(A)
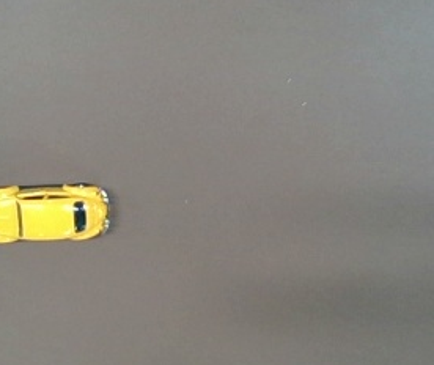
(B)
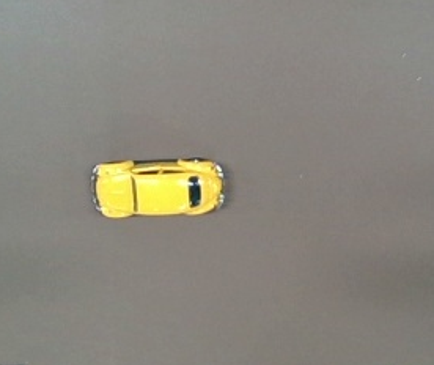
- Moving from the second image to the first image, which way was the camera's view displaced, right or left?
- Right
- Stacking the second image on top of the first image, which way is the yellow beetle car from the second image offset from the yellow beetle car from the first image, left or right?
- Right
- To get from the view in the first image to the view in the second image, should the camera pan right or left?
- Left
